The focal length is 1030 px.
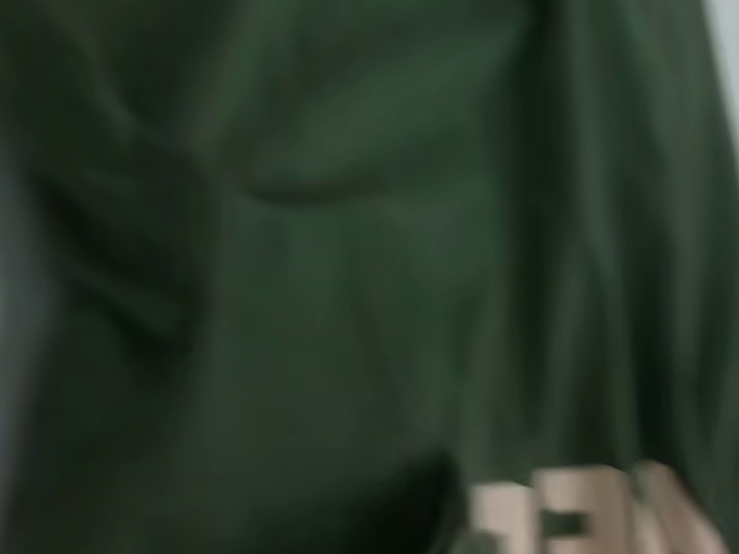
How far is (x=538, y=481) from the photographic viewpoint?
306 mm

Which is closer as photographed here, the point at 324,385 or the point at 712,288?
the point at 324,385

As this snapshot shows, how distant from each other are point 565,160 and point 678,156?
12.7cm

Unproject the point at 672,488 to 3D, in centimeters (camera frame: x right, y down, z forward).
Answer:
(9.6, 6.7, 33.9)

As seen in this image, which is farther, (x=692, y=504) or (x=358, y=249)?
(x=692, y=504)

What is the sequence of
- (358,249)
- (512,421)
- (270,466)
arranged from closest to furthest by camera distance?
(270,466)
(358,249)
(512,421)

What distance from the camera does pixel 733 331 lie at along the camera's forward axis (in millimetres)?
419

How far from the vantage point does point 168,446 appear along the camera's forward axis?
0.575 ft

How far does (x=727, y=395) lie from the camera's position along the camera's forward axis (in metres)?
0.39

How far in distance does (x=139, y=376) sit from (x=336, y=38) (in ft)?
0.46

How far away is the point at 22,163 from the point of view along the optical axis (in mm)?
195

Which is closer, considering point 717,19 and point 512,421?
point 512,421

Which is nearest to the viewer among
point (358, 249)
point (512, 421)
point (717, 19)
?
point (358, 249)

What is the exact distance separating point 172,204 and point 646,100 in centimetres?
29.4

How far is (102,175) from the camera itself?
0.569 feet

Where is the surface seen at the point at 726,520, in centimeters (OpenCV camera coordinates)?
(11.8, 8.1, 35.7)

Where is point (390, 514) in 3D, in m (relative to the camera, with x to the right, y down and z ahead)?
(0.005, 0.055, 0.240)

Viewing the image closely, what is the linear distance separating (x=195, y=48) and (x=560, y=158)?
145 mm

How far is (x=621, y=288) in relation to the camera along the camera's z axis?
0.36 m

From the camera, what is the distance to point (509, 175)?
1.097ft

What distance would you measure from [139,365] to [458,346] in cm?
12.4

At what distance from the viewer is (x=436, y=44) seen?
1.049 feet

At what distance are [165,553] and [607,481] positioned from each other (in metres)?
0.18
